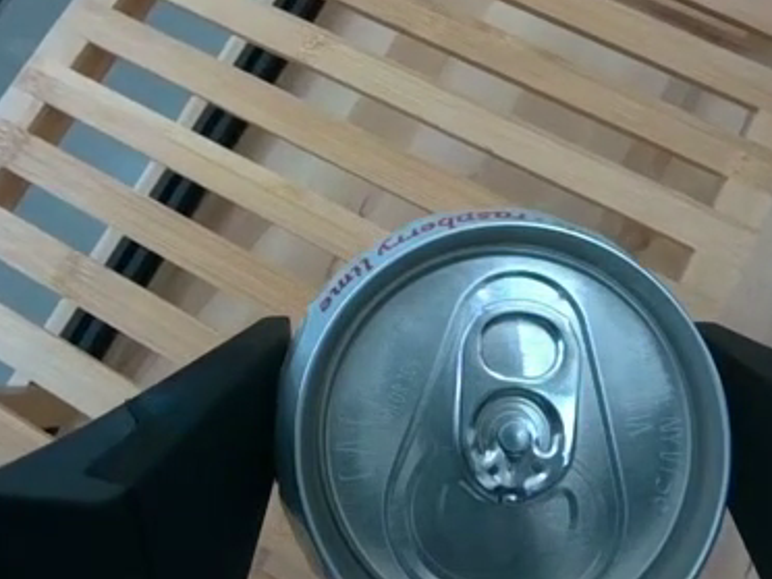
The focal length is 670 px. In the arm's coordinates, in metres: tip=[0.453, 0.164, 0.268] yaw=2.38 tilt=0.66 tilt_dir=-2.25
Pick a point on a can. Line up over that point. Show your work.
Can: at (509, 403)
Going straight down, the gripper lands at: (491, 349)
Offset right in the picture ≈ 0.002 m
Offset up in the picture ≈ -0.011 m
Picture right, in the arm's axes = (cos(yaw), sin(yaw)) = (cos(2.38), sin(2.38)) = (-0.724, 0.690)
Picture up, in the arm's axes = (-sin(yaw), cos(yaw)) = (-0.690, -0.724)
Move = offset right × picture right + offset up × picture up = 0.002 × (-0.724, 0.690) + (-0.011) × (-0.690, -0.724) = (0.006, 0.009) m
Target = tip + move = (0.453, 0.164) + (0.006, 0.009) = (0.459, 0.173) m
Length of the move = √(0.006² + 0.009²) = 0.011 m
Lined up before moving (within 0.02 m)? 0.011 < 0.02, so yes
